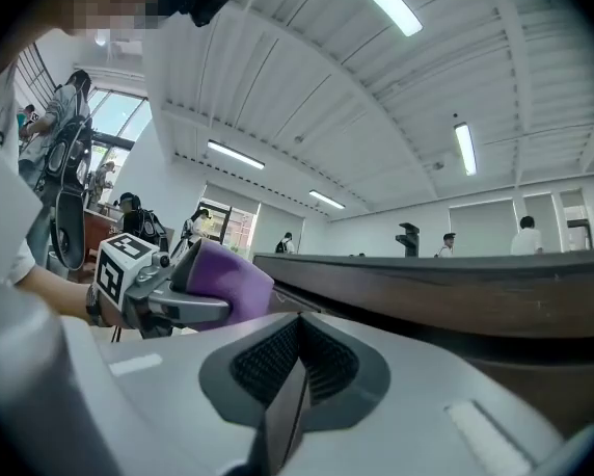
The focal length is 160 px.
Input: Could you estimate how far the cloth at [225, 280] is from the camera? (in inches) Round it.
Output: 7 inches
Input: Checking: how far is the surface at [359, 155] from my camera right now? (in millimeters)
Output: 2653 millimeters
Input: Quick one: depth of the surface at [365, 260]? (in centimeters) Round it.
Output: 20 centimeters
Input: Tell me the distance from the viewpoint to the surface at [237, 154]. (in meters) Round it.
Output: 2.73 meters
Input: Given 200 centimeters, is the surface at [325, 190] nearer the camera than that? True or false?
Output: false
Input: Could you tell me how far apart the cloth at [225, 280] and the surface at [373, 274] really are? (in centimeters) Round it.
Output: 18 centimeters
